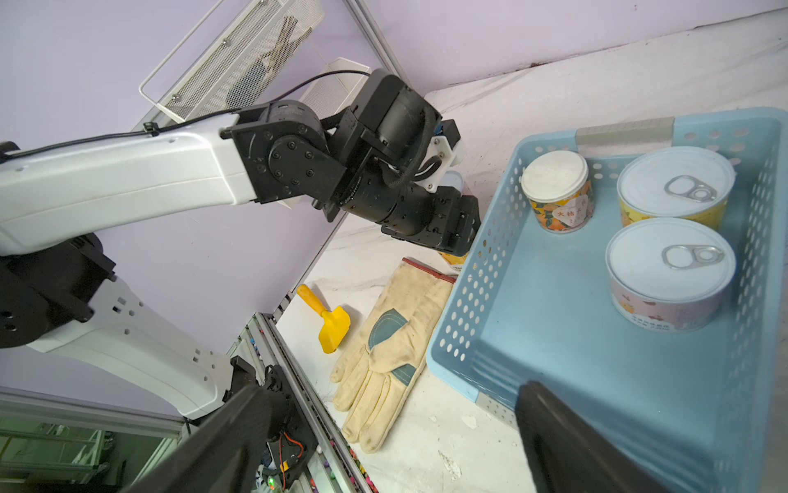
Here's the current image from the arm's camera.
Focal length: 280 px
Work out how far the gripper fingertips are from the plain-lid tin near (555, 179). Measured at the fingertips, my distance to the plain-lid tin near (555, 179) is 306 millimeters.
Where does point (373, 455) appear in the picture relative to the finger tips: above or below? In the picture, point (373, 455) is below the finger tips.
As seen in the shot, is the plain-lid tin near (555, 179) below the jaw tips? No.
